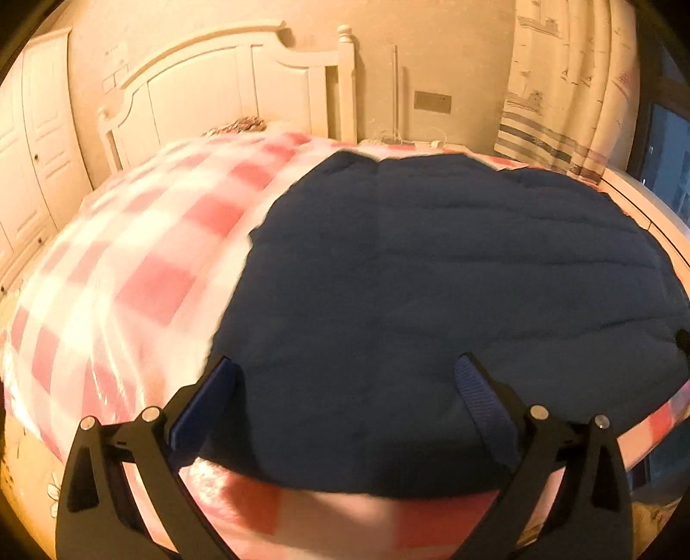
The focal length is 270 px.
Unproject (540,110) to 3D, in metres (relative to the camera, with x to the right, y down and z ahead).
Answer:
(0.729, -0.647, 0.622)

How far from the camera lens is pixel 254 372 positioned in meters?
0.109

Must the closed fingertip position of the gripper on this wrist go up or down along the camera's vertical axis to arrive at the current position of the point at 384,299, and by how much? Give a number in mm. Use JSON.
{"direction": "up", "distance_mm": 27}

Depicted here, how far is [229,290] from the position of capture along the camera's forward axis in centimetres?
20.2

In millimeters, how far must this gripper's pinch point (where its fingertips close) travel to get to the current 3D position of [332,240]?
62

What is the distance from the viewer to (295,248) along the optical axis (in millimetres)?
148

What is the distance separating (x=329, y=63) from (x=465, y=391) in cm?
121.6

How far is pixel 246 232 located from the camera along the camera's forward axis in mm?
260

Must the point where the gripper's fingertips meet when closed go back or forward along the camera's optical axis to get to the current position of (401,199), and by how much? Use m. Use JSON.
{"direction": "forward", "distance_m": 0.040}

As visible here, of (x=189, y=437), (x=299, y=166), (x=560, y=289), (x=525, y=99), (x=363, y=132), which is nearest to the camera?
(x=189, y=437)

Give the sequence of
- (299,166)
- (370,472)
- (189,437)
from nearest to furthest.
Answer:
(189,437)
(370,472)
(299,166)

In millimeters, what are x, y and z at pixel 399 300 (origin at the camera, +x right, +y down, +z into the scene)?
(26, 8, 126)

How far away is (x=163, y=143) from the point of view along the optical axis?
3.489 ft

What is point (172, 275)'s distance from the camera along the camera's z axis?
19.2 centimetres

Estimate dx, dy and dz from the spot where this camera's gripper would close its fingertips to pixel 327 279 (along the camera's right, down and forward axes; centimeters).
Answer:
(-0.8, -3.7, 0.2)

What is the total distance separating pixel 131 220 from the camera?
0.217 metres

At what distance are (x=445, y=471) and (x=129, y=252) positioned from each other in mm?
282

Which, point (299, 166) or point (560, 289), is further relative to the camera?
point (299, 166)

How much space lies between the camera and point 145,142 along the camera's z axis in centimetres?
104.4

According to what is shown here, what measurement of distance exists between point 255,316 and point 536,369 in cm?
13.8

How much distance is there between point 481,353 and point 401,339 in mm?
39

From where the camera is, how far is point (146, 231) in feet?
0.679

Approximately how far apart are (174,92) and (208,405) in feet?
4.972

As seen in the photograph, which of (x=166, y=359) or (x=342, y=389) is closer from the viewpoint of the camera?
(x=342, y=389)

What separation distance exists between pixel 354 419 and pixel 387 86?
1257mm

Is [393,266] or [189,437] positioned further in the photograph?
[393,266]

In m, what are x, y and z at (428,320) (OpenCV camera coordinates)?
(0.039, 0.017, 0.119)
